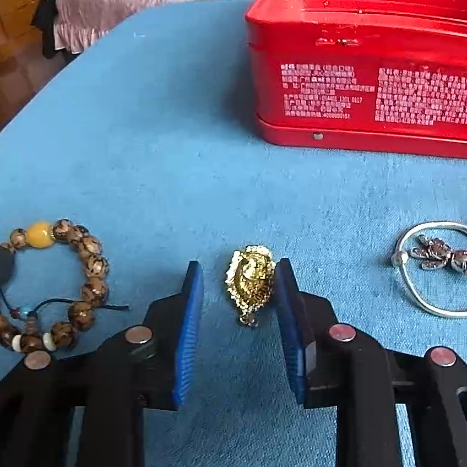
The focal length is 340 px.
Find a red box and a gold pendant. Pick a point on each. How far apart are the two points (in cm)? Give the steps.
Red box: pixel (376, 53), depth ~ 12.6 cm
Gold pendant: pixel (251, 271), depth ~ 12.4 cm
Gap in the image plane ~ 10.2 cm
Depth gap = 12.6 - 12.4 = 0.2 cm
Straight-line distance = sqrt(gap in the image plane**2 + depth gap**2) = sqrt(10.2**2 + 0.2**2) = 10.2 cm
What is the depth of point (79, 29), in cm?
120.5
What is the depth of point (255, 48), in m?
0.144
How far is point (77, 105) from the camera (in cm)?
25.3
